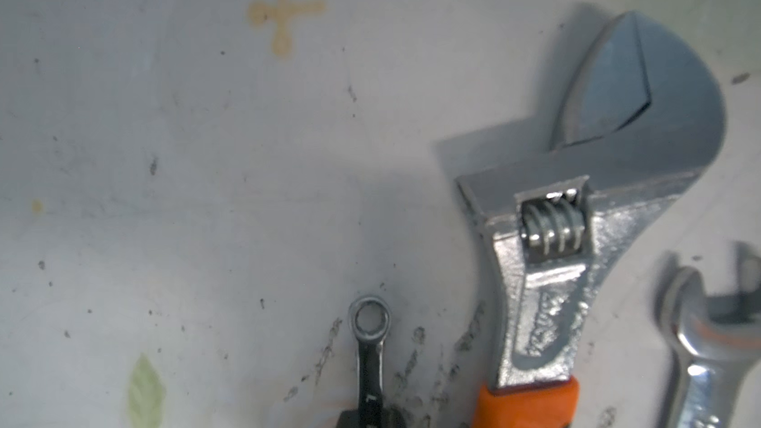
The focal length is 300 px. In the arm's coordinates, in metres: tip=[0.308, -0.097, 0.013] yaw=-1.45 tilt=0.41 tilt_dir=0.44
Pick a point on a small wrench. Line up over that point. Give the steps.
Small wrench: pixel (720, 332)
Spot straight below the gripper: (370, 408)
Error right in the image ≈ 0.093 m
Error up in the image ≈ 0.029 m
Image right, in the arm's axes = (cos(yaw), sin(yaw)) = (cos(-1.45), sin(-1.45)) = (0.121, -0.993)
Image up, in the arm's axes = (-sin(yaw), cos(yaw)) = (0.993, 0.121)
Move = error right × image right + error up × image up = 0.093 × (0.121, -0.993) + 0.029 × (0.993, 0.121) = (0.040, -0.089) m
New position = tip + move = (0.308, -0.097) + (0.040, -0.089) = (0.348, -0.186) m
Distance to move = √(0.040² + (-0.089)²) = 0.098 m
Lined up before moving (within 0.02 m)? 0.098 ≥ 0.02, so no
